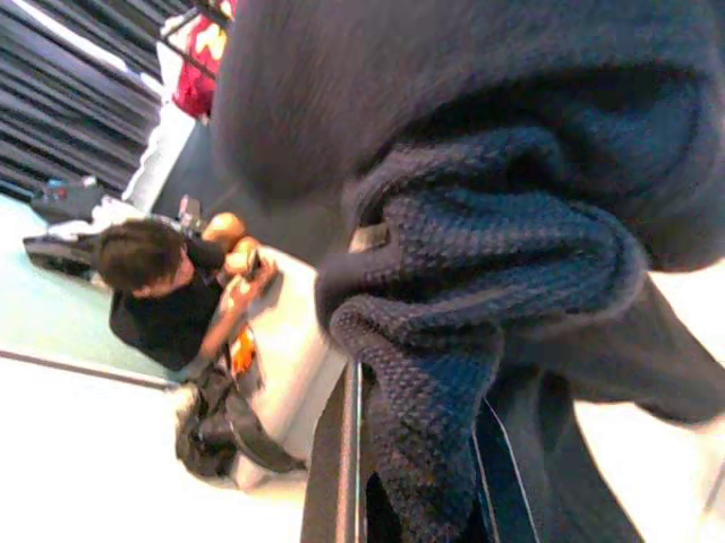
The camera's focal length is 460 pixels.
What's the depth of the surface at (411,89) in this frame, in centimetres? About 7 centimetres
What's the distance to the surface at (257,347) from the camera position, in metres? About 1.15 metres
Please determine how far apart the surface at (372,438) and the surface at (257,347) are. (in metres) About 1.14 metres
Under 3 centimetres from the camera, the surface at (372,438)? No
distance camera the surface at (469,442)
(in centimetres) About 6 centimetres
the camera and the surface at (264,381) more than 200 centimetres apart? No
